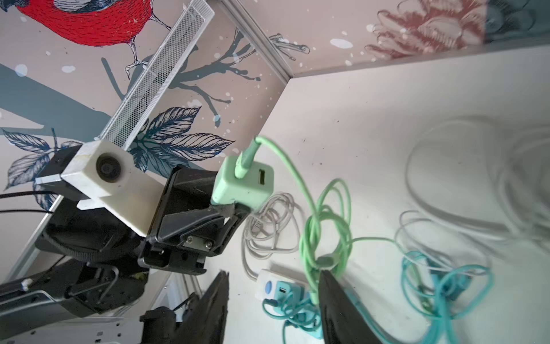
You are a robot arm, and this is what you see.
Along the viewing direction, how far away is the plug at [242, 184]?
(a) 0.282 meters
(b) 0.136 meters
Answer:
(b)
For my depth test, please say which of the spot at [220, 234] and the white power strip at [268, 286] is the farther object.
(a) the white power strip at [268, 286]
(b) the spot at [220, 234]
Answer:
(a)
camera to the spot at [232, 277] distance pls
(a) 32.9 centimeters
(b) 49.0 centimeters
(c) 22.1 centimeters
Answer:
(b)
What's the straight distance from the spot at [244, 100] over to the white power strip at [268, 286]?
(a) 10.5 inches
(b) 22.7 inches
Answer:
(b)
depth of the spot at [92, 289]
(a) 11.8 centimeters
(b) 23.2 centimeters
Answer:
(b)
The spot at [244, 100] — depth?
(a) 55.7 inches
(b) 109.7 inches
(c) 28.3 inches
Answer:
(c)
